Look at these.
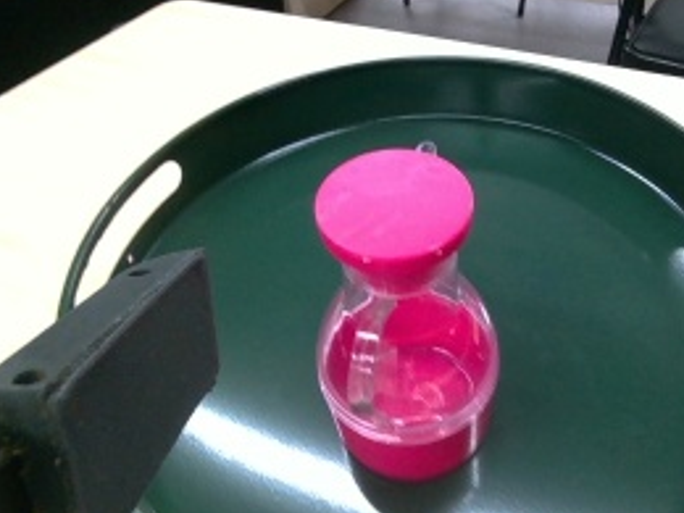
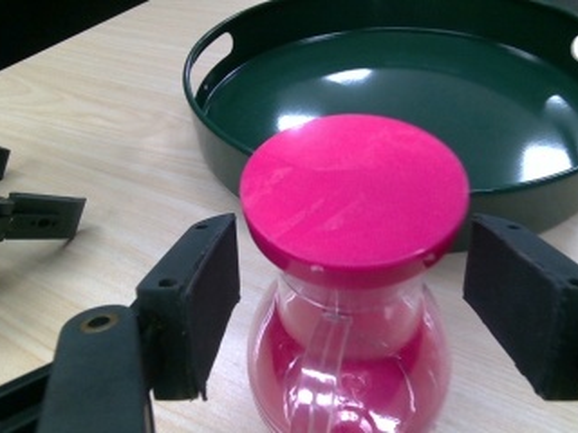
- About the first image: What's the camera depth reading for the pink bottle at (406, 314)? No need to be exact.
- 16 centimetres
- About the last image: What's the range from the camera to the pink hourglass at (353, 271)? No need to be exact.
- 5 centimetres
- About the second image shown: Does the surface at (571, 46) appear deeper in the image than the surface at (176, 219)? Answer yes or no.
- Yes
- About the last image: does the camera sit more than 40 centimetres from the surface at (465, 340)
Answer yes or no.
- No
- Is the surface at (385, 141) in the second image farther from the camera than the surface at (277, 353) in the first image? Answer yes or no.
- No
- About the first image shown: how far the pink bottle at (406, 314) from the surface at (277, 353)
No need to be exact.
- 12 centimetres
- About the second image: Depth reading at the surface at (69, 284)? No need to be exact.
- 21 centimetres
